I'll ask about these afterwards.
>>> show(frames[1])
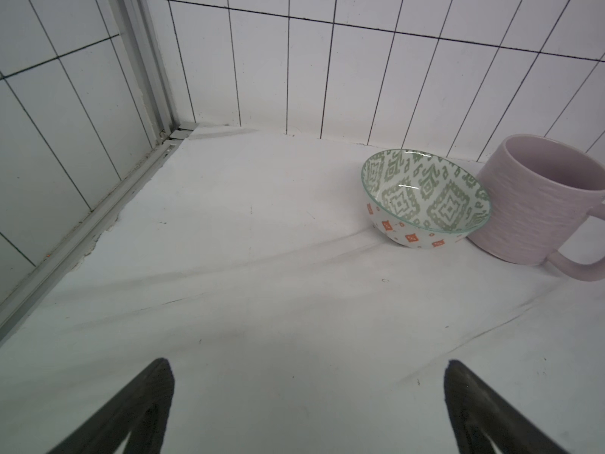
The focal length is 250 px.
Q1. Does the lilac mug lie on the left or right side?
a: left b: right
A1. b

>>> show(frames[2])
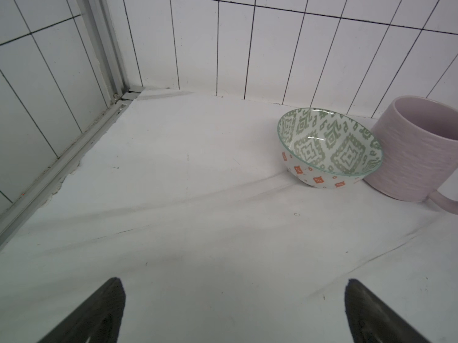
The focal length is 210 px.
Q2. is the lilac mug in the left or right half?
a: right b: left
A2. a

